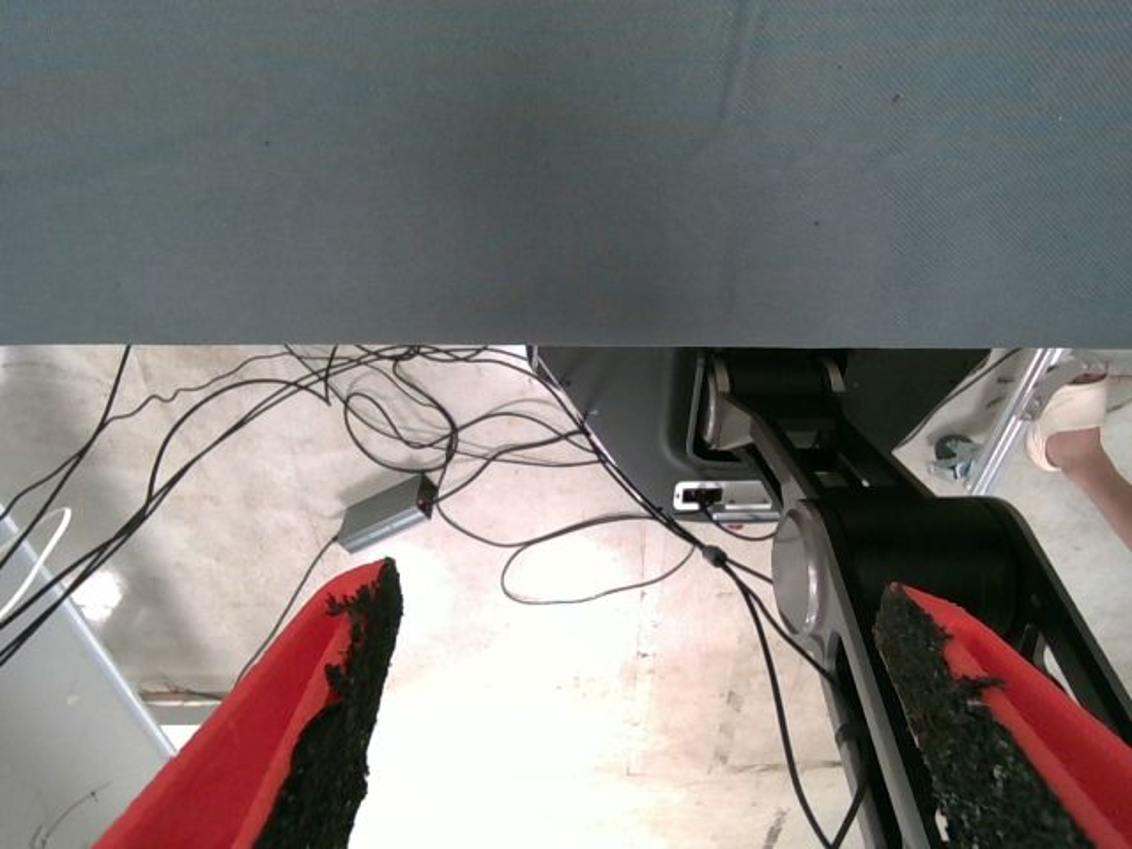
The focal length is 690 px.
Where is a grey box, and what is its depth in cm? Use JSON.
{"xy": [386, 517], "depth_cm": 139.0}
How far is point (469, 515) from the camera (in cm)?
151.0
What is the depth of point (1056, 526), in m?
1.548
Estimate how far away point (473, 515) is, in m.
1.511
